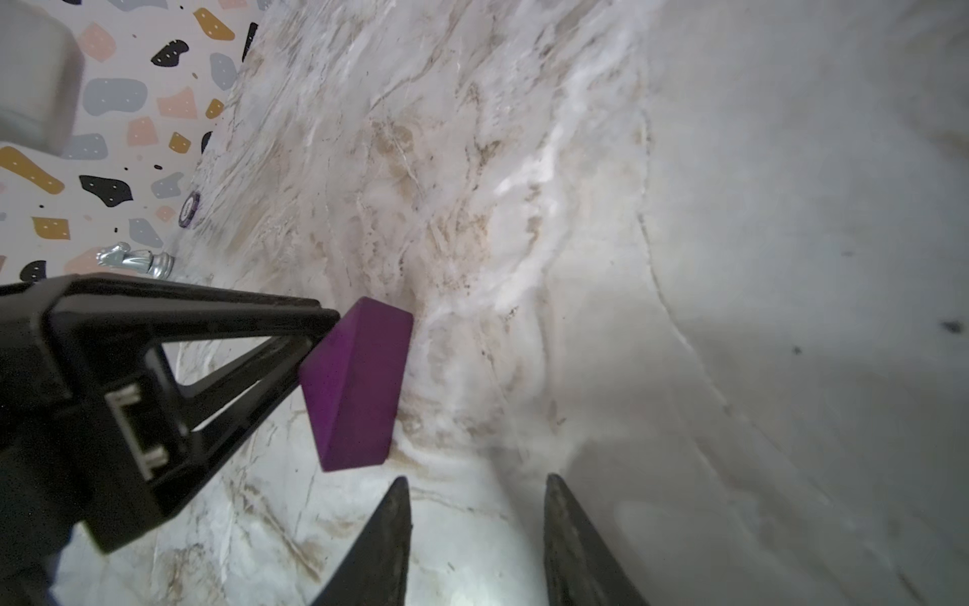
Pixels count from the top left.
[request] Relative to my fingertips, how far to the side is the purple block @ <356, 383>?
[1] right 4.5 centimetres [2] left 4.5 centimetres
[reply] 2
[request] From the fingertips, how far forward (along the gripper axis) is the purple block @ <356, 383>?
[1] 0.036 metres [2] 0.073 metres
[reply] 1
